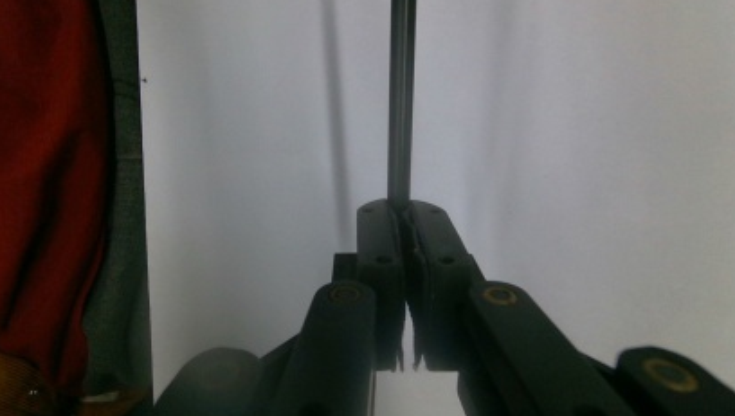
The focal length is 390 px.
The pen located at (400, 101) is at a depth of 8.3 cm.
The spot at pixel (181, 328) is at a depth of 17.6 cm.
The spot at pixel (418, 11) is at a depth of 16.8 cm.
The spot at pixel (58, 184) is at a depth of 20.8 cm.
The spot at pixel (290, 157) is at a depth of 17.2 cm.
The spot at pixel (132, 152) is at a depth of 21.9 cm.
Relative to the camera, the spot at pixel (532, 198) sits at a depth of 17.4 cm.
